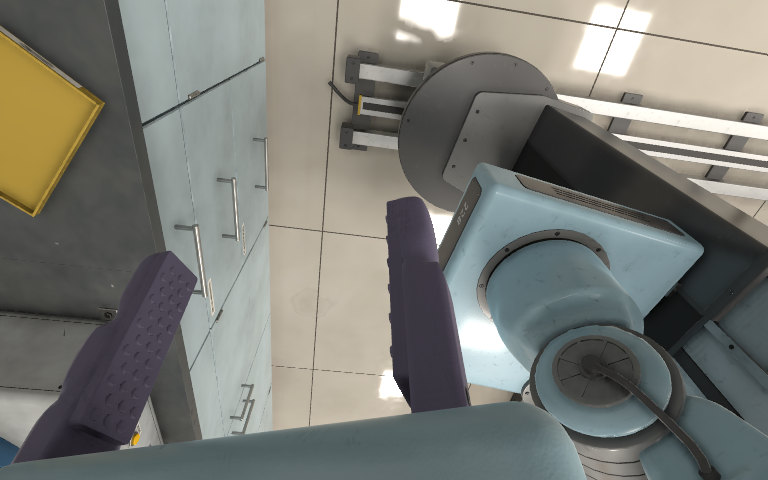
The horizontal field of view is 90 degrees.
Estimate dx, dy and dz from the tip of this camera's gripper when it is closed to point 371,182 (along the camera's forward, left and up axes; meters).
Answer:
(1.237, 0.046, 0.197)

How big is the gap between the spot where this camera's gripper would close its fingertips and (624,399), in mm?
281

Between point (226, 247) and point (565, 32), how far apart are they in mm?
1110

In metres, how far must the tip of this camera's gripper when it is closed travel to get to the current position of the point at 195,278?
0.073

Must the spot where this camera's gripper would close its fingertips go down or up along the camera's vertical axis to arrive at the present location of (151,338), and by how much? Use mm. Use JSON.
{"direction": "down", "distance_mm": 35}

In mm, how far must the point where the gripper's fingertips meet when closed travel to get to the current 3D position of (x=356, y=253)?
1405

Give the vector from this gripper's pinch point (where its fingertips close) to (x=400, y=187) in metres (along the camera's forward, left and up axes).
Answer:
(1.248, -0.057, 0.181)

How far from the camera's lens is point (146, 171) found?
1.627 ft

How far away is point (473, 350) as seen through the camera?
560 millimetres

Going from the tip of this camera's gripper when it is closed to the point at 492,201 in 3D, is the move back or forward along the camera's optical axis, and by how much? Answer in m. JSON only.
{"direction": "forward", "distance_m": 0.312}

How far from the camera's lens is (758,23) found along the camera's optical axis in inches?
43.34

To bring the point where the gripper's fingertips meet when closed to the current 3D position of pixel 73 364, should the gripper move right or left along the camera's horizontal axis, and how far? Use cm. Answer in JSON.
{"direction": "left", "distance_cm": 8.3}

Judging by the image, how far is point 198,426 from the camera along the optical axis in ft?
2.640

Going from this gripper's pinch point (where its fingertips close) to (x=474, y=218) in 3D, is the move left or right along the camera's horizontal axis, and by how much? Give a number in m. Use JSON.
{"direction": "right", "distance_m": 0.104}

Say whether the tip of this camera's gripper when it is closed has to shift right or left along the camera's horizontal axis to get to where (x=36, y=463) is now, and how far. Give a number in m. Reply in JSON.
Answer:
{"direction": "left", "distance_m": 0.064}

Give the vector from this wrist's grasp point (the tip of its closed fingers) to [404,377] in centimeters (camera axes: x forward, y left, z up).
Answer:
(-4.4, -0.2, -3.3)

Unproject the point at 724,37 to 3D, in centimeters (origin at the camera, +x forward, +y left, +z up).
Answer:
(111.9, -99.3, 59.1)

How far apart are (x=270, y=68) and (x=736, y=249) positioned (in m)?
1.160

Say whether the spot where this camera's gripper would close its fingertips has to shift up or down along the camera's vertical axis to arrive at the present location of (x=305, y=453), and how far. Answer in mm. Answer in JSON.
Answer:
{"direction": "down", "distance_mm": 37}

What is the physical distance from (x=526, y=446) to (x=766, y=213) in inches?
78.11
